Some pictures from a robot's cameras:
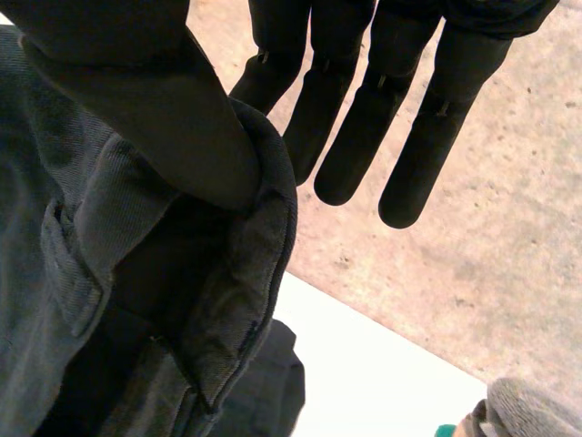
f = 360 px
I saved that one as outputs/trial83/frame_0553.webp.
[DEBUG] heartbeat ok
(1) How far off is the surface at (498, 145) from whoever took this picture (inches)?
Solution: 22.0 inches
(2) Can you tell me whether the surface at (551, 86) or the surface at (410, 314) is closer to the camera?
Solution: The surface at (551, 86)
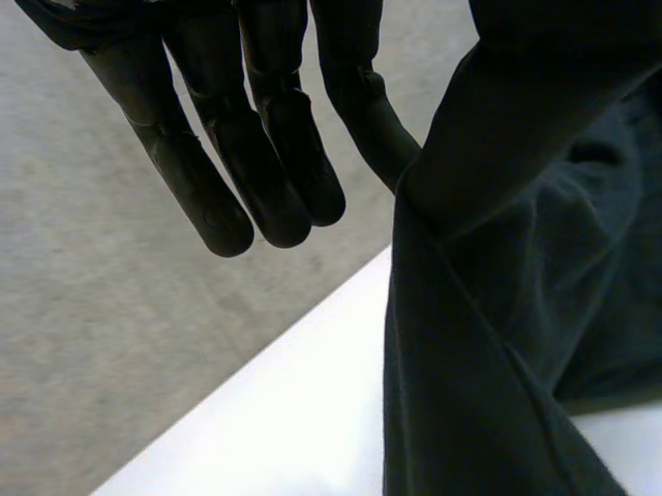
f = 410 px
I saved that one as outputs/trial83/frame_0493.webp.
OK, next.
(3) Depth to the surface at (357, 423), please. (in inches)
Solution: 17.8 inches
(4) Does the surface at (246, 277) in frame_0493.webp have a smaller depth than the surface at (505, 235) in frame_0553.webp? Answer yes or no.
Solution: No
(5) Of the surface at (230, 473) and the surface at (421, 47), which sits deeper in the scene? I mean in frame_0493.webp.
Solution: The surface at (421, 47)
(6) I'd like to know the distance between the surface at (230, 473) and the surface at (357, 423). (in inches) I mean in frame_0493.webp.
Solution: 6.4 inches
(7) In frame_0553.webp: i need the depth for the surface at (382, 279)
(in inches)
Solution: 25.1 inches
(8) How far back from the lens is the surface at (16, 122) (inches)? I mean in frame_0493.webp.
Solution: 20.8 inches
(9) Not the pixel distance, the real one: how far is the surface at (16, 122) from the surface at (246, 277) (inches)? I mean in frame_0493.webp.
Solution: 15.4 inches
